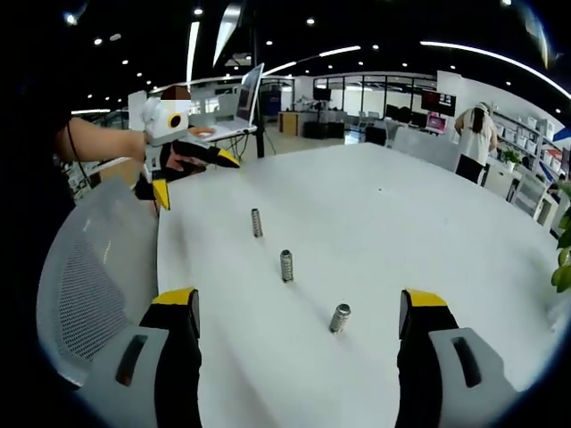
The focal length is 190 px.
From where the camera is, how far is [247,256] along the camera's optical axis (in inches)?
12.22

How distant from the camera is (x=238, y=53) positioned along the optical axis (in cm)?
365.9

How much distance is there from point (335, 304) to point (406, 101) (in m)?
5.68

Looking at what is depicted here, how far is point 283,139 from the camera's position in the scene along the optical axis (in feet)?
15.60

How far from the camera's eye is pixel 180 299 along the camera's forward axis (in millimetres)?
62

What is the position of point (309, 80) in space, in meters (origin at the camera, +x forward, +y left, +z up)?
(5.132, -0.522, 4.291)

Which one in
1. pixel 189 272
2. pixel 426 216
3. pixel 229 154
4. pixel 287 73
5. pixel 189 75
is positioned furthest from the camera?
pixel 287 73

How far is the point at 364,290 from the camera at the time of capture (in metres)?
0.24

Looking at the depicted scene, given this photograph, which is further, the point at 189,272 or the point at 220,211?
the point at 220,211

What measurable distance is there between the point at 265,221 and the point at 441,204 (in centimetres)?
52.1

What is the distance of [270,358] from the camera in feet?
0.54

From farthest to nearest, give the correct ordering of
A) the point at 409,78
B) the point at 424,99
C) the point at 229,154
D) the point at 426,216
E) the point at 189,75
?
the point at 189,75, the point at 409,78, the point at 424,99, the point at 426,216, the point at 229,154

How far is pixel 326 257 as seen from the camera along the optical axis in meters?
0.31

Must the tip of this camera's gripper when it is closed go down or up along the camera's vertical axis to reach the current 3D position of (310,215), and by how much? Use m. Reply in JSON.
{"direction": "up", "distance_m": 0.053}

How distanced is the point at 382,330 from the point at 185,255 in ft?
1.13

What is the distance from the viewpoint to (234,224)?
0.39 m

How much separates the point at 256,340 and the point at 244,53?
5826mm

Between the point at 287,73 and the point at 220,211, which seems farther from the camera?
the point at 287,73

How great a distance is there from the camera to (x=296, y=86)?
523.0cm

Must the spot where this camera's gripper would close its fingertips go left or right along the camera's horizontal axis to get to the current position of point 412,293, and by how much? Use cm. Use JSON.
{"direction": "right", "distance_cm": 4.9}

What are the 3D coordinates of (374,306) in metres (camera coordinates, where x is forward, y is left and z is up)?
(0.219, -0.111, -0.130)

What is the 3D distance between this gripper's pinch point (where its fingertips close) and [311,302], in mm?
125

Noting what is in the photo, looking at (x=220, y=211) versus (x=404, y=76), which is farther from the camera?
(x=404, y=76)

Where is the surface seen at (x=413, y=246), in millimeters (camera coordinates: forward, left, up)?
(314, -237, -69)

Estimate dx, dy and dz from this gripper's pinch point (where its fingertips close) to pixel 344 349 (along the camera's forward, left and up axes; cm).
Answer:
(4.6, -5.6, -9.9)

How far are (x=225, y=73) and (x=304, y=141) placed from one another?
3.55 m

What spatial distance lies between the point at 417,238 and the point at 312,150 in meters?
0.72
